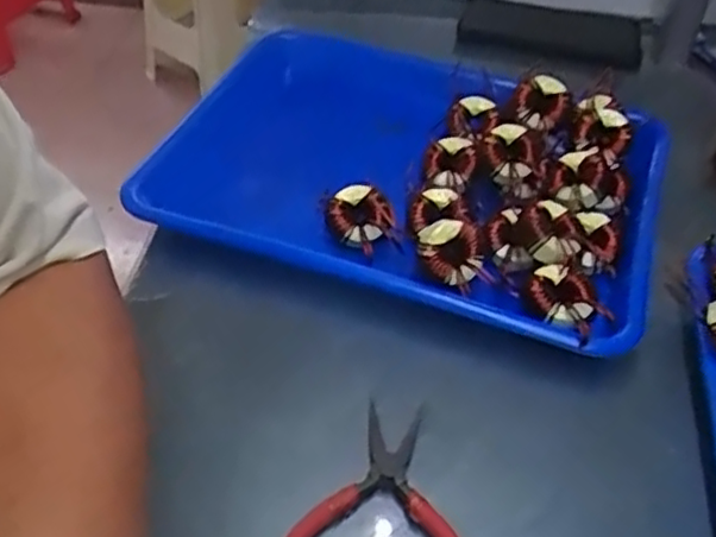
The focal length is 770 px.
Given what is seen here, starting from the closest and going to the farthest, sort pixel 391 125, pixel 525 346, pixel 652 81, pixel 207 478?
pixel 207 478, pixel 525 346, pixel 391 125, pixel 652 81

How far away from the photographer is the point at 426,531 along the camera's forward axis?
366 millimetres

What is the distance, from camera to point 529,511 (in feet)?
1.271

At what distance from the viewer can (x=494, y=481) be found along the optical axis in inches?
15.49

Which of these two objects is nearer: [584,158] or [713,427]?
[713,427]

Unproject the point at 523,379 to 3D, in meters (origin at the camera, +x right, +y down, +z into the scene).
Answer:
(0.092, 0.061, 0.424)

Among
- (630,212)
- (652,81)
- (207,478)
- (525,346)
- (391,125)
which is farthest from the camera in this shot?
(652,81)

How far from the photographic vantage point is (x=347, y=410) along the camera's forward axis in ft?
1.349

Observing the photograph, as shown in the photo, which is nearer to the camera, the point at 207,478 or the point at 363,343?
the point at 207,478

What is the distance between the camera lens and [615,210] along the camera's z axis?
506 mm

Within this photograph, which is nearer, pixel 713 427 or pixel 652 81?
pixel 713 427

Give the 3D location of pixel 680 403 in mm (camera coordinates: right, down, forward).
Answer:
(175, 73, 416)

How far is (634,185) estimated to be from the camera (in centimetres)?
51.9

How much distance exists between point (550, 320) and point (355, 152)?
0.203m

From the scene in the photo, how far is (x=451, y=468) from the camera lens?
1.289 feet

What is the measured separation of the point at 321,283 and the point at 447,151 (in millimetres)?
142

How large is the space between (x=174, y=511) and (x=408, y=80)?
388 mm

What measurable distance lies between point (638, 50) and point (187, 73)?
1.606 meters

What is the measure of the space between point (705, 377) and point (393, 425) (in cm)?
17.1

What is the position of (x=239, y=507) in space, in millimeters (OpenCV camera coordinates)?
(-58, 117, 376)

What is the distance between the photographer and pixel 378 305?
460mm

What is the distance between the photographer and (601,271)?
0.457 metres

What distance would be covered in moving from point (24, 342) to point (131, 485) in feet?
0.259
